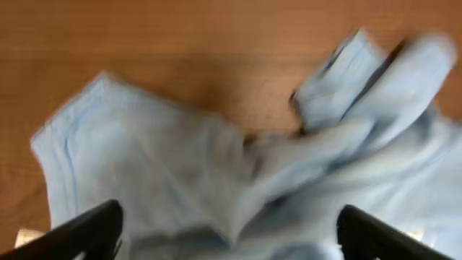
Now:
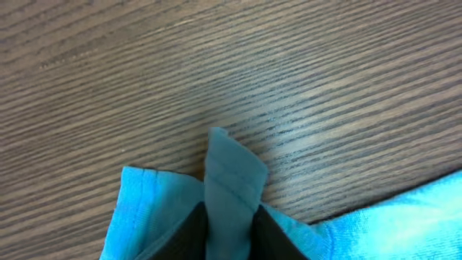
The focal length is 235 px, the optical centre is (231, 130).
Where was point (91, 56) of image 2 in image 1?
out of view
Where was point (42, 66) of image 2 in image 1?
out of view
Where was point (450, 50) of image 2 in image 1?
out of view
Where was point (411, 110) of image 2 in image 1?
out of view
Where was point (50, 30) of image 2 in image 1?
out of view
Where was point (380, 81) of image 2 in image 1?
out of view
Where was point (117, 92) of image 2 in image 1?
out of view
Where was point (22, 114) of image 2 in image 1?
out of view
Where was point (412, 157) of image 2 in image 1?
out of view
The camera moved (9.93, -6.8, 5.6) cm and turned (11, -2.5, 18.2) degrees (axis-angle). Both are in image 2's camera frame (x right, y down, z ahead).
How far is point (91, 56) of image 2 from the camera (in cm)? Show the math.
Match in image 1: out of view, so can't triangulate
Depth by eye ~ 11.7 cm
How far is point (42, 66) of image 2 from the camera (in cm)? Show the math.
Match in image 1: out of view, so can't triangulate
Depth by eye ~ 11.8 cm
